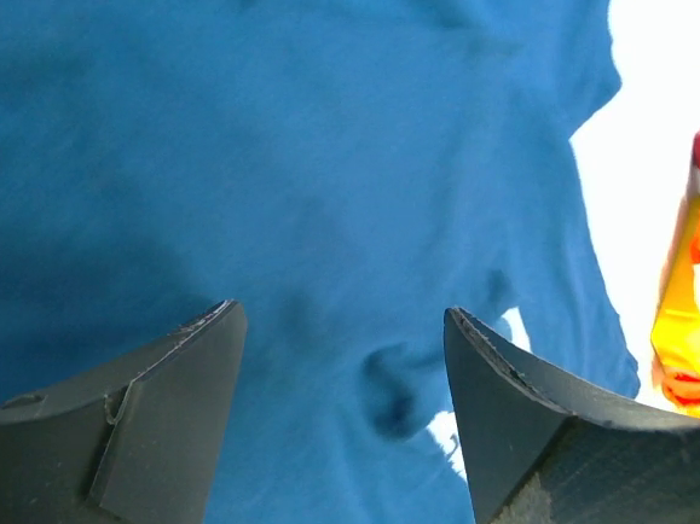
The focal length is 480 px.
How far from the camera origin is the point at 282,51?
6.57 inches

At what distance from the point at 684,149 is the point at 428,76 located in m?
0.498

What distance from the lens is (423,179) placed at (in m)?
0.226

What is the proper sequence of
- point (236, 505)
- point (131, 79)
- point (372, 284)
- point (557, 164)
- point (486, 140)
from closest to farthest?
1. point (131, 79)
2. point (236, 505)
3. point (372, 284)
4. point (486, 140)
5. point (557, 164)

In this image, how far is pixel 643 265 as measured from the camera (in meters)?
0.506

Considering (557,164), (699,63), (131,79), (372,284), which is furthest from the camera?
(699,63)

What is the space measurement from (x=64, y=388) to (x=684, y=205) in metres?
0.704

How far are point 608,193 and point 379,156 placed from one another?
0.952 feet

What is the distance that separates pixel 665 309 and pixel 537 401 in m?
0.614

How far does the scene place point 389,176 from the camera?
21.0 centimetres

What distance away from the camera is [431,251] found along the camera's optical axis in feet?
0.774

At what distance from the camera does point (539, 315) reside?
13.41 inches

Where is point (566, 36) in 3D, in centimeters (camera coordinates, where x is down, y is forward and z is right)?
(-14.9, 30.8, 14.3)

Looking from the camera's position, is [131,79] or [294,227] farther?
[294,227]

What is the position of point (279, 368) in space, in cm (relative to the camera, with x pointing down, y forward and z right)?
(4.2, 18.6, -2.7)

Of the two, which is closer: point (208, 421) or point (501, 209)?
point (208, 421)

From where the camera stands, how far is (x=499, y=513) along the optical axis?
8.9cm

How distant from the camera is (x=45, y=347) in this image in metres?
0.130

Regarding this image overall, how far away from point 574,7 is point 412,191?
0.201 metres

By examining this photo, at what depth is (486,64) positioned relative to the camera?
251mm

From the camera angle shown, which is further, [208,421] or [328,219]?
[328,219]

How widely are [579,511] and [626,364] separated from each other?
0.534m

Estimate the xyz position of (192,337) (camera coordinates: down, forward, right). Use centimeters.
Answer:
(1.8, 11.1, -3.7)
